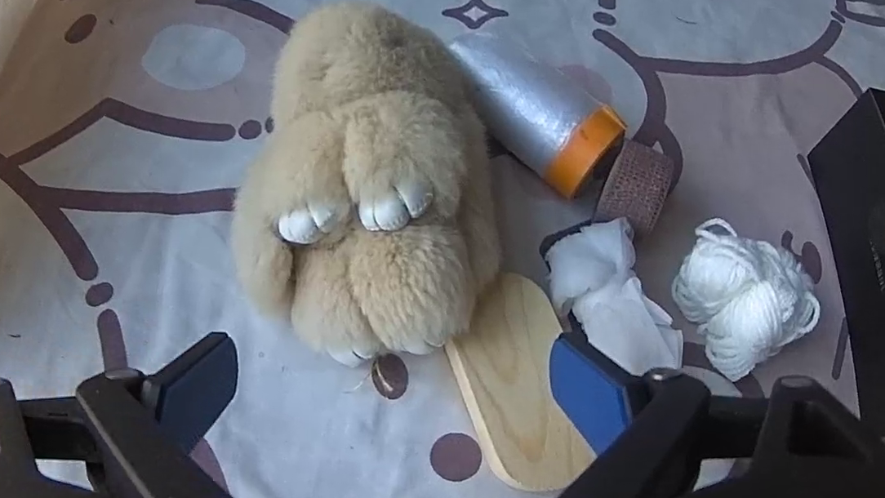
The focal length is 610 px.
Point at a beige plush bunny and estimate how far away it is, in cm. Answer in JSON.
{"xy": [372, 178], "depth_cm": 21.5}
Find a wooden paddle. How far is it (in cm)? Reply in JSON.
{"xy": [519, 390], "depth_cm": 22.6}
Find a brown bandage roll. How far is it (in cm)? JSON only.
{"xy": [638, 182], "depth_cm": 25.1}
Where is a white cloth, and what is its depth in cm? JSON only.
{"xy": [609, 292], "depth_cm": 23.1}
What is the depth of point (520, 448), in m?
0.22
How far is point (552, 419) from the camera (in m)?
0.22
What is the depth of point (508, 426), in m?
0.22
